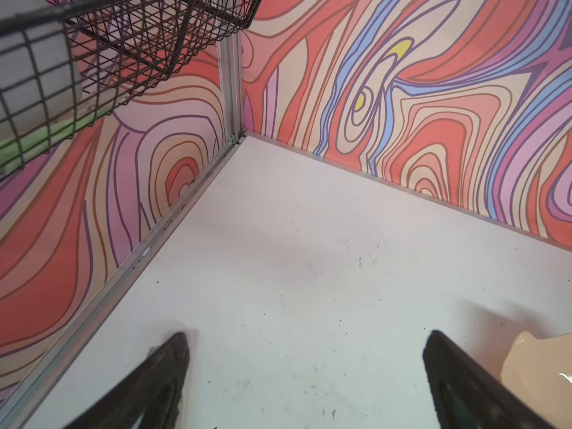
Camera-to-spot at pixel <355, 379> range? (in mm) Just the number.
309
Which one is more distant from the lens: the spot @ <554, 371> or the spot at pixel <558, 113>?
spot at pixel <558, 113>
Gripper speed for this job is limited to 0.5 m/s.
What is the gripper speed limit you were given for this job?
The gripper speed limit is 0.5 m/s.
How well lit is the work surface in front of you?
The surface is brightly and fairly evenly lit, with only soft shadows.
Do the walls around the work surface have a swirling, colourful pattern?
Yes, the walls are covered in colourful swirls.
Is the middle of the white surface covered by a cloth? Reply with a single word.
No
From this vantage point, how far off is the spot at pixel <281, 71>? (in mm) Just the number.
493
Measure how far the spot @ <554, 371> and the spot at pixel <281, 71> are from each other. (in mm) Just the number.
637
